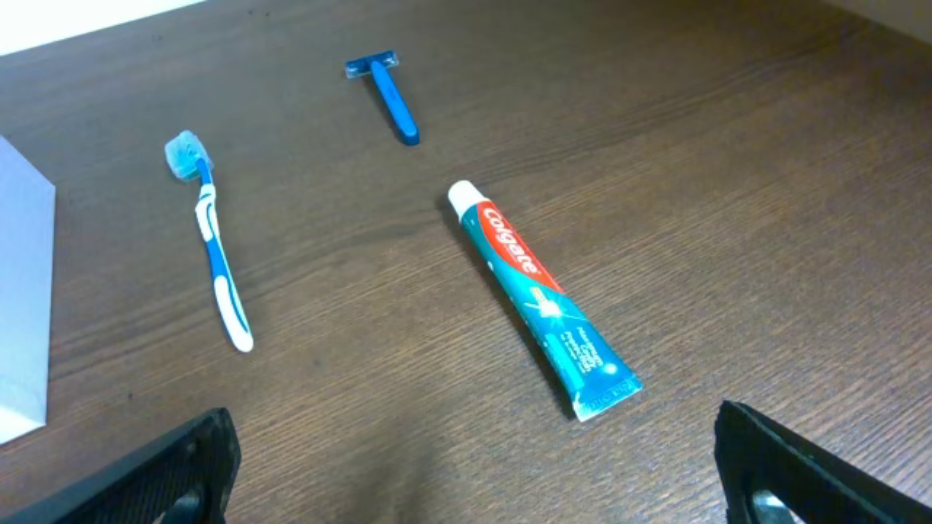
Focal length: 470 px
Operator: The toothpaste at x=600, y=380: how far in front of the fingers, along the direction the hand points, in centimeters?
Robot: around 9.2 centimeters
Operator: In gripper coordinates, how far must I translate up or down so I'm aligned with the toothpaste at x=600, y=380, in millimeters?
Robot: down by 61 millimeters
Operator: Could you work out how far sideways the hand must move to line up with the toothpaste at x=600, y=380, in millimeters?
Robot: right by 59 millimeters
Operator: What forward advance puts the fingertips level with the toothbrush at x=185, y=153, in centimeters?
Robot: around 24.3 centimeters
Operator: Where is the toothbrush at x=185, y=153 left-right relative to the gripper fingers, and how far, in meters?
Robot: left by 0.187 meters
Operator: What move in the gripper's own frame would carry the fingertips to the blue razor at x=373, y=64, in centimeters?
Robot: left by 7.0 centimeters, up by 5.8 centimeters, forward by 32.0 centimeters
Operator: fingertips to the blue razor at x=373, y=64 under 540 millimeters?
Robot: yes
